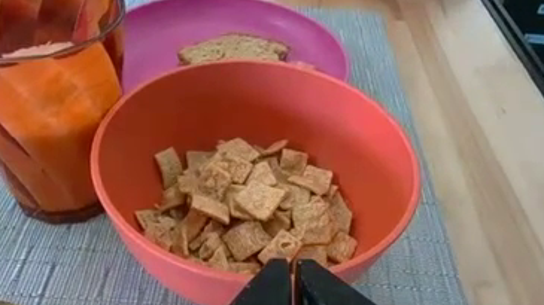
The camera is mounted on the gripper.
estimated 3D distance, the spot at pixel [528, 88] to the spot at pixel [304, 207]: 291 mm
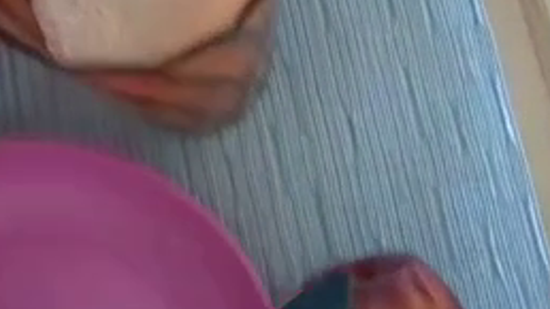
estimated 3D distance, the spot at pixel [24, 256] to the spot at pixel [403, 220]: 151 mm
